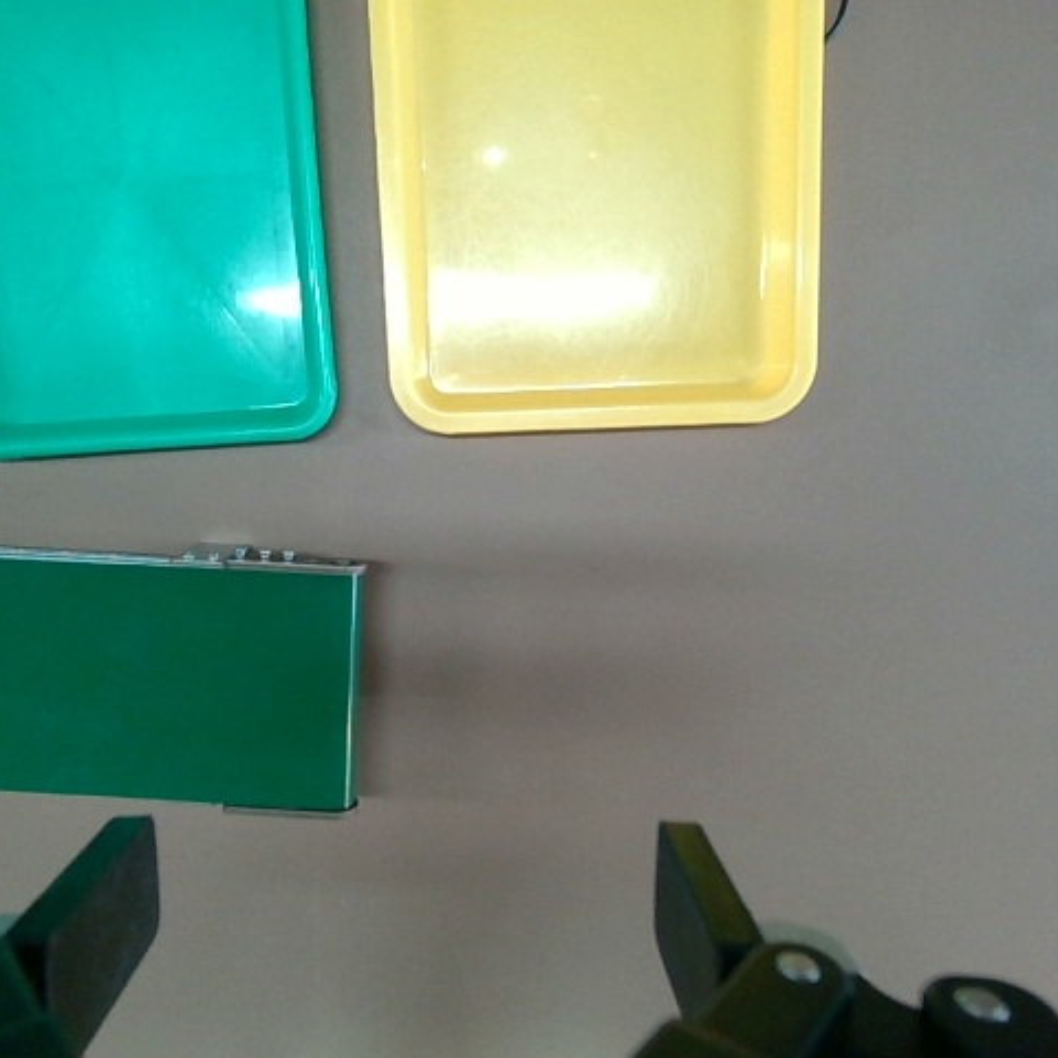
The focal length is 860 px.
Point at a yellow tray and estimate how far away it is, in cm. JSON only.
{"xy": [600, 164], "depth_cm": 53.1}
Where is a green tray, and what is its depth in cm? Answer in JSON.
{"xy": [109, 159], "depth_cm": 53.3}
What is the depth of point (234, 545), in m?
0.570
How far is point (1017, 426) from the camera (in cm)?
55.3
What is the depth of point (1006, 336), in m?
0.544
